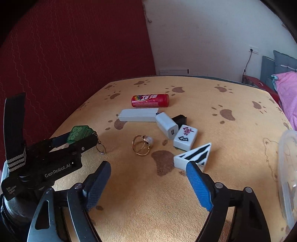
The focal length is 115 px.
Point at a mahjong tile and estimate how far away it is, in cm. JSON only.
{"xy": [185, 138], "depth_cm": 17.1}
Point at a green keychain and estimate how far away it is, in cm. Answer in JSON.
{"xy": [79, 134], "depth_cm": 17.7}
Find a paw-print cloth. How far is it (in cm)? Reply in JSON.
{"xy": [244, 169], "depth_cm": 12.5}
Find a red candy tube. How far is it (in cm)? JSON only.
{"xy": [150, 100], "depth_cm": 26.3}
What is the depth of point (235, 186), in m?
0.114
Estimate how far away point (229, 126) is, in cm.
18.9
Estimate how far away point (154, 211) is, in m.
0.121
